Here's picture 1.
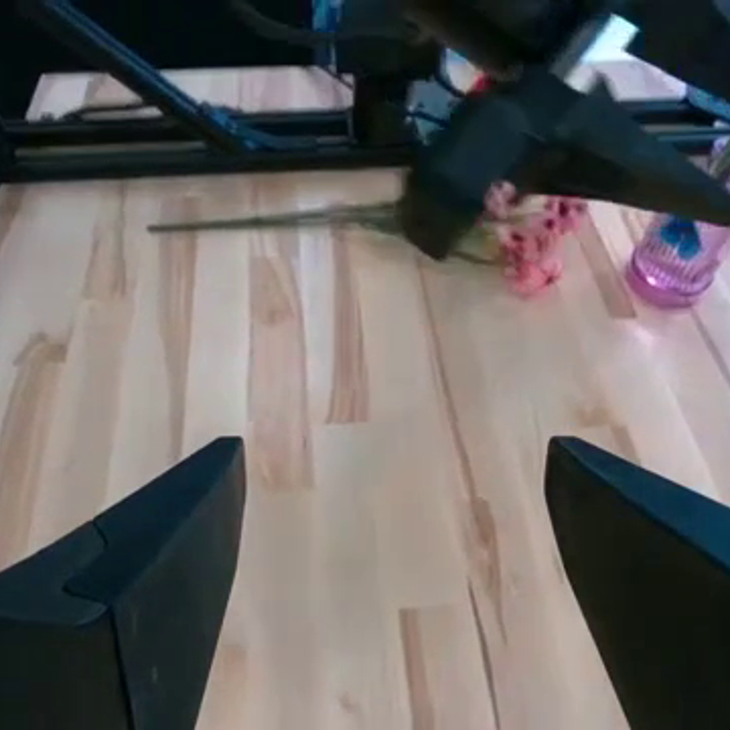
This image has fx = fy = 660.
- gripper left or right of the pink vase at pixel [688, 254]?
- left
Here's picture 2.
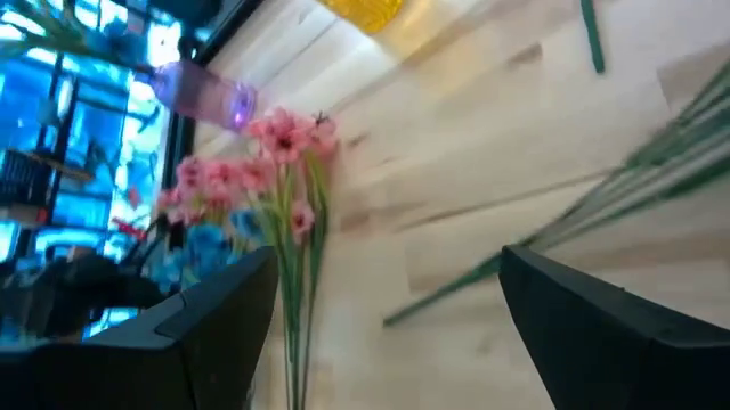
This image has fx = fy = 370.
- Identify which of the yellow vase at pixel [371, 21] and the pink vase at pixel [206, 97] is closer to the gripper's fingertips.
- the yellow vase
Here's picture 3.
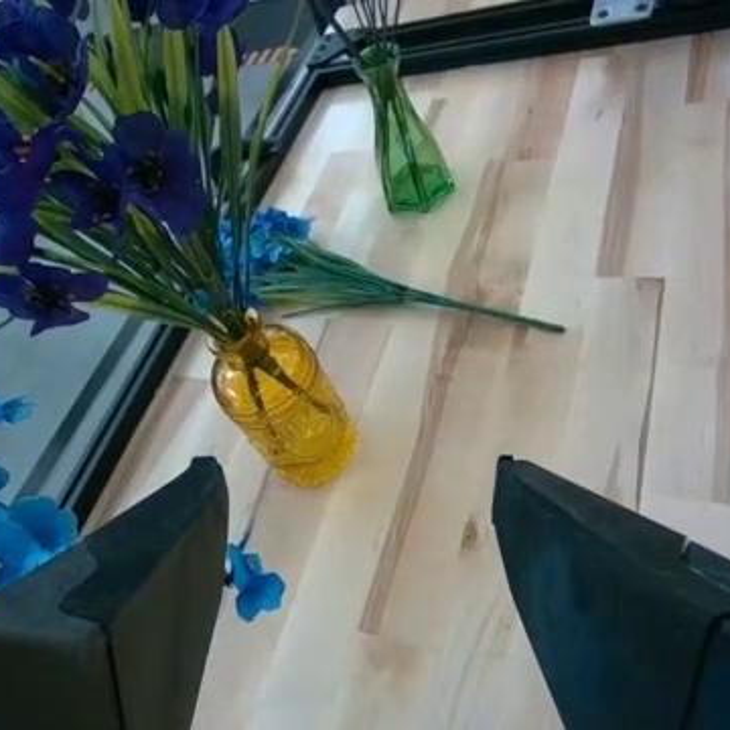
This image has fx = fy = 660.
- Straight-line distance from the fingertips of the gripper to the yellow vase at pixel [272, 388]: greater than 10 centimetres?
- yes
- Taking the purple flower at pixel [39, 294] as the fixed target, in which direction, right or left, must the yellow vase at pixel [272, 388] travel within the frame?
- left
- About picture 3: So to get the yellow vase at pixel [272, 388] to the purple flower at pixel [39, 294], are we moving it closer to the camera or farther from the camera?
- closer
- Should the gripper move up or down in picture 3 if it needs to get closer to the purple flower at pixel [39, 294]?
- up
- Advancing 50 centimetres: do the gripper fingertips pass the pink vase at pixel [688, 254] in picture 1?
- yes
